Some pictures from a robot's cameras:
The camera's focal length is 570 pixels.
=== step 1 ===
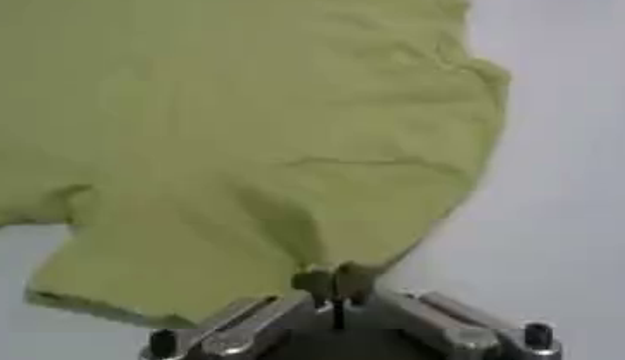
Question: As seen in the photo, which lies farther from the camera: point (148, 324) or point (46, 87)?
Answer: Point (46, 87)

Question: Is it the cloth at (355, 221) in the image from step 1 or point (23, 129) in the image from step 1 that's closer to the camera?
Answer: The cloth at (355, 221) in the image from step 1

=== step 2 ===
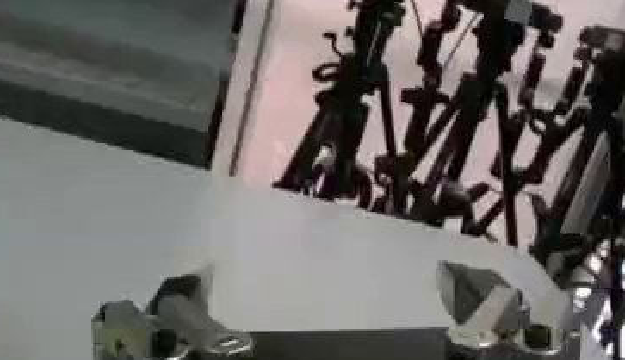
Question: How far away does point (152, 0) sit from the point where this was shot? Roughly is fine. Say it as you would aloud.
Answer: One hundred thirty-four centimetres

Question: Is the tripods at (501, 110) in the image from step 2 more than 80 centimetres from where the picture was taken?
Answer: Yes

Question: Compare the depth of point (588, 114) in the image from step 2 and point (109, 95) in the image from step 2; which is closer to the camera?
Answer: Point (109, 95) in the image from step 2

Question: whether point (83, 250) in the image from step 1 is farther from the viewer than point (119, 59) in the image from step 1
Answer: No

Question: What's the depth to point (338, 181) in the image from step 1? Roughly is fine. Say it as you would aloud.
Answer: Twenty-nine centimetres

